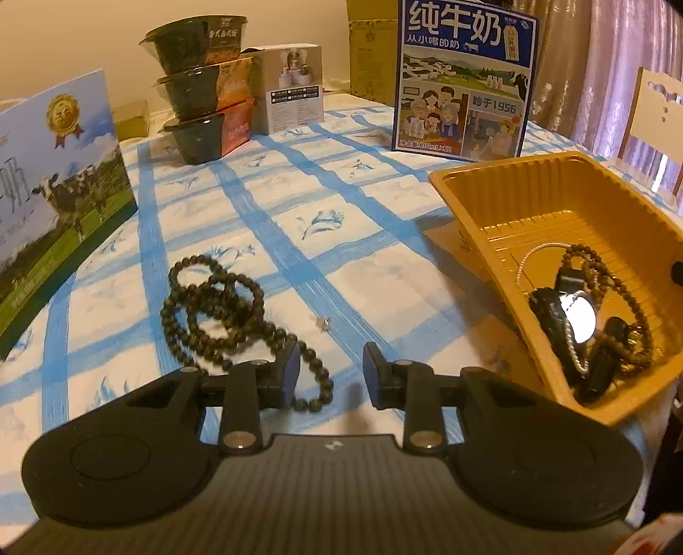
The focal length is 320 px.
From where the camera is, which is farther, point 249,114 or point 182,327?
point 249,114

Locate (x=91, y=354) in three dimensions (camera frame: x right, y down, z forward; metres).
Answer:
(-0.193, 0.067, 0.194)

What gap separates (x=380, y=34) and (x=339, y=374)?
948mm

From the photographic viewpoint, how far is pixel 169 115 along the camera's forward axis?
87.8 centimetres

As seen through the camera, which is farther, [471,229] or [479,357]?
[471,229]

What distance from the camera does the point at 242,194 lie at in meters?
0.383

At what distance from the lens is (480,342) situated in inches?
8.13

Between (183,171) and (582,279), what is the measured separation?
53.9 cm

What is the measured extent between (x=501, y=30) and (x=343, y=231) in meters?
0.411

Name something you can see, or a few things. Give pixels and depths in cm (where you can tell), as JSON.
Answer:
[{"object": "blue milk carton box", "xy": [465, 81], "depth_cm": 40.4}, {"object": "small white box", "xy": [295, 90], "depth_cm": 56.6}, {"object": "brown bead bracelet", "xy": [615, 282]}, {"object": "dark bead necklace", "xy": [222, 312]}, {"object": "tiny stud", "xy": [325, 323], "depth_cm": 22.6}, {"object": "black watch", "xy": [576, 320], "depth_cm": 17.1}]

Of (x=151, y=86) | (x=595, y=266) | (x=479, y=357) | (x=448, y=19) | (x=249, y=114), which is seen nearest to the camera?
(x=479, y=357)

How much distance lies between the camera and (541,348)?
139 mm

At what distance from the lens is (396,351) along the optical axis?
8.10 inches

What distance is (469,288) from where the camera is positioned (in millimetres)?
249

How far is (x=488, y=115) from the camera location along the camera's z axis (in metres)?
0.428

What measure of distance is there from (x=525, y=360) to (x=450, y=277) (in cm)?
9.8

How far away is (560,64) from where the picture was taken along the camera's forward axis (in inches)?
44.57

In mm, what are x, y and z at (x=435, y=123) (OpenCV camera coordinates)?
(167, -240, 462)
